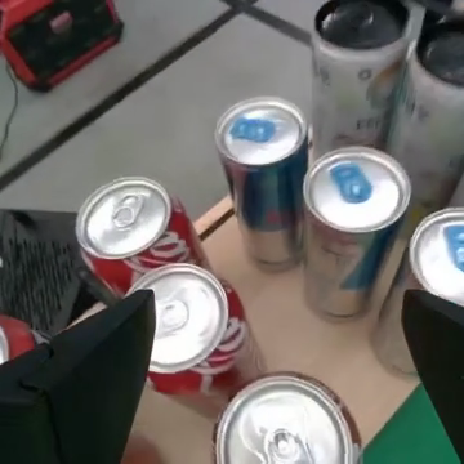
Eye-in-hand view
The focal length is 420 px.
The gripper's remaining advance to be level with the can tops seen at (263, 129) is 14.2 centimetres.
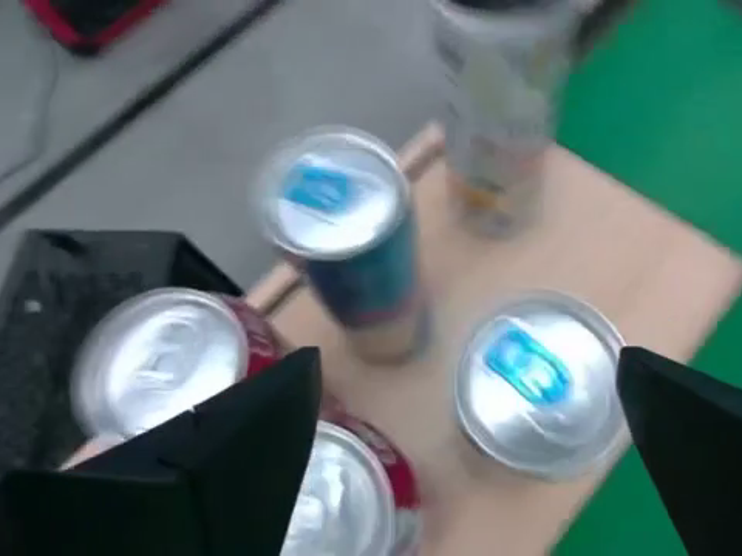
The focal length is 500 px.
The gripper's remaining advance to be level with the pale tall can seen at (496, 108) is 12.1 centimetres.
